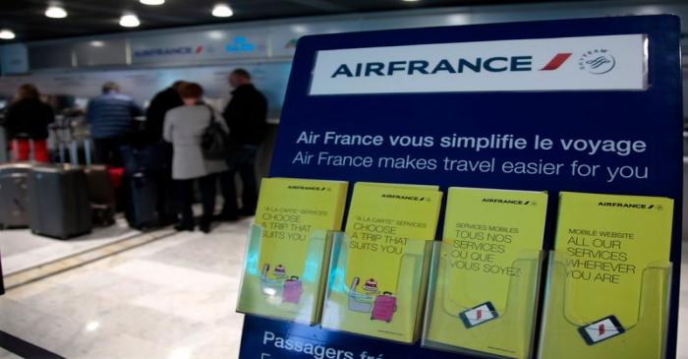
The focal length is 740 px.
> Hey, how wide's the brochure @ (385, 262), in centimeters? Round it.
About 10 cm, judging by the image.
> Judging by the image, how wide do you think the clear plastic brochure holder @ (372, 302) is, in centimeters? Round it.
About 13 cm.
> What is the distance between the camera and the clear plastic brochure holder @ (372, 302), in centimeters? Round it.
93 cm from the camera.
